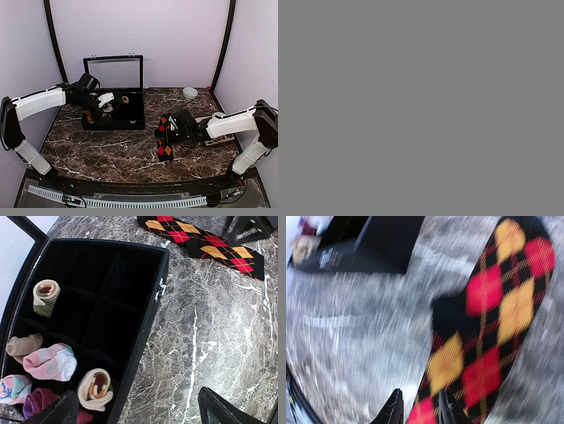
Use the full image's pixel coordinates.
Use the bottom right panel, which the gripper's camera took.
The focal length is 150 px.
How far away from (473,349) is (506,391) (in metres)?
0.051

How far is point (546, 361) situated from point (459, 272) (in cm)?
12.2

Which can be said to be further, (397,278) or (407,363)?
(397,278)

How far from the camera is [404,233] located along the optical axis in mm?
152

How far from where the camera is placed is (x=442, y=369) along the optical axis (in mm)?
131

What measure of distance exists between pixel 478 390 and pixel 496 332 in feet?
0.176

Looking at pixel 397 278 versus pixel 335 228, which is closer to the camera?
pixel 397 278

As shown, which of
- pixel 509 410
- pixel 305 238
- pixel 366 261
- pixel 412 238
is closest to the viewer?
pixel 509 410

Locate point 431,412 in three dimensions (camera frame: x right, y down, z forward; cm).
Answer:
(1.1, 9.2, 12.7)

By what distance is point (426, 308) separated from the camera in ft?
0.507

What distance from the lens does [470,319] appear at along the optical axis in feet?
0.419

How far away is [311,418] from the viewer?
0.794 feet

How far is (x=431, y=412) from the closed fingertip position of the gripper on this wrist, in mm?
53

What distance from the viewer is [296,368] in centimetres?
29.5

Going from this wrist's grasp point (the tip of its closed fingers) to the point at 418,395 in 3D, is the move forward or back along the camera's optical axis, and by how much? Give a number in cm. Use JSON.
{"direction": "forward", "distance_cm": 4.4}

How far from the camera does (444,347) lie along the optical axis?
5.27 inches

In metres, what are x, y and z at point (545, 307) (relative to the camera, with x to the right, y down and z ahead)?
(0.114, -0.012, 0.103)

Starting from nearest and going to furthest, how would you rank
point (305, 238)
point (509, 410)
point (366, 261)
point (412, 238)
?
point (509, 410) → point (366, 261) → point (412, 238) → point (305, 238)

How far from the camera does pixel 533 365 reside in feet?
0.332

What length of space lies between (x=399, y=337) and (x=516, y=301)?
0.408 ft

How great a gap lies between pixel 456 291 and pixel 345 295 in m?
0.179

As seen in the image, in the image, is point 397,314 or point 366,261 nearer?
point 366,261

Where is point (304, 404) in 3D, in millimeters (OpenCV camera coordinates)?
(-303, 219, 261)

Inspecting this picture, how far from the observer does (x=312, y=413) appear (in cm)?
24.0

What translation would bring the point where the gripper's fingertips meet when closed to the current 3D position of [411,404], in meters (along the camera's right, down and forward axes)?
(-0.011, 0.039, 0.051)

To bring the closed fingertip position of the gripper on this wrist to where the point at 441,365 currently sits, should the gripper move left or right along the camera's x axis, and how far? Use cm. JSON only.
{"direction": "right", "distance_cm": 1.9}
